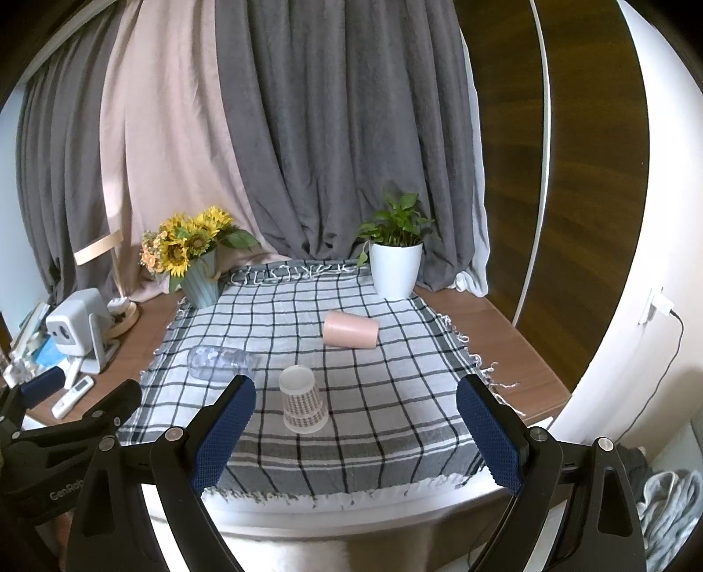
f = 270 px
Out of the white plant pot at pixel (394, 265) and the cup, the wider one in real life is the white plant pot.
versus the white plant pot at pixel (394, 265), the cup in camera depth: closer
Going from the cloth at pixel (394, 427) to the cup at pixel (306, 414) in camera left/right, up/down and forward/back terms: 13.2 centimetres to the left, 3.2 centimetres up and 2.1 centimetres back.
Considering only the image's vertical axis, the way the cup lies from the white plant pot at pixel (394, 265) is down.
